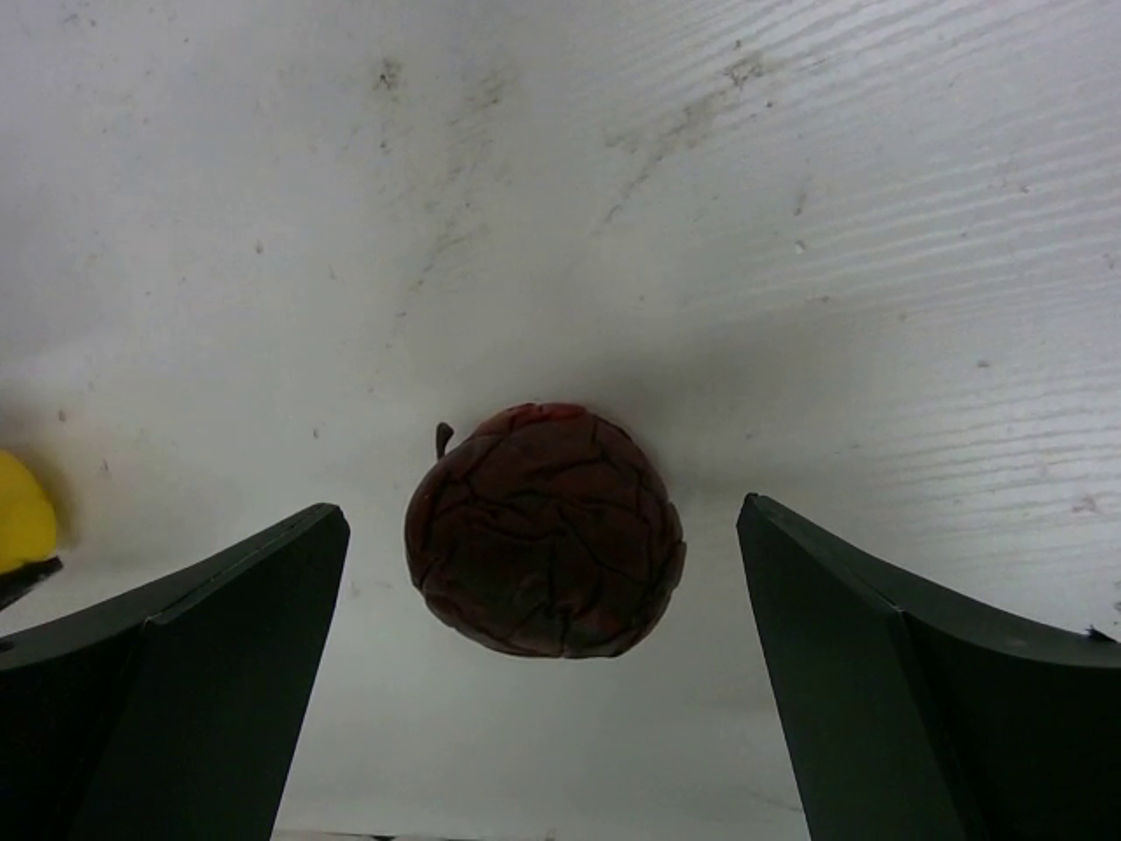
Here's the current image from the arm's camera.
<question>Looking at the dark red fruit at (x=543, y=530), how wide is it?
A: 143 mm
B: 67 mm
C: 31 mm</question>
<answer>B</answer>
